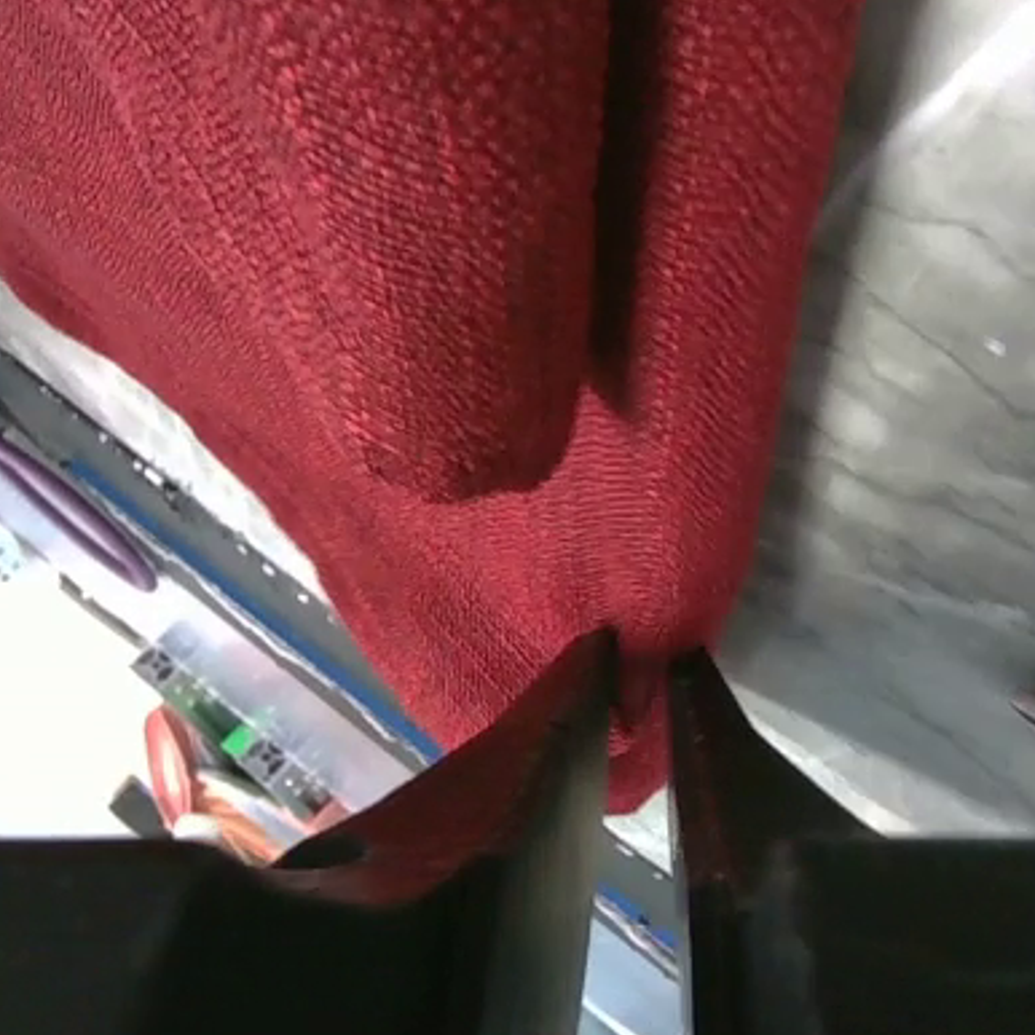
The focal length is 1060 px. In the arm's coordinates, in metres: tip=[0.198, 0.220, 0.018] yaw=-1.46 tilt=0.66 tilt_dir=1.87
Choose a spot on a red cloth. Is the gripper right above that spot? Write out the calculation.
Red cloth: at (427, 189)
Going straight down, the gripper lands at: (659, 635)
Offset right in the picture ≈ 0.005 m, after correcting for the viewing angle (in raw pixels, the point is left of the landing spot)
Offset up in the picture ≈ 0.095 m
Picture right, in the arm's axes = (cos(yaw), sin(yaw)) = (cos(-1.46), sin(-1.46)) = (0.111, -0.994)
Picture up, in the arm's axes = (-sin(yaw), cos(yaw)) = (0.994, 0.111)
Move = offset right * picture right + offset up * picture up = 0.005 * (0.111, -0.994) + 0.095 * (0.994, 0.111) = (0.095, 0.006) m
Goal = tip + move = (0.198, 0.220) + (0.095, 0.006) = (0.293, 0.226) m
Length of the move = sqrt(0.095^2 + 0.006^2) = 0.095 m
Lined up (within 0.02 m)? 0.095 >= 0.02, so no
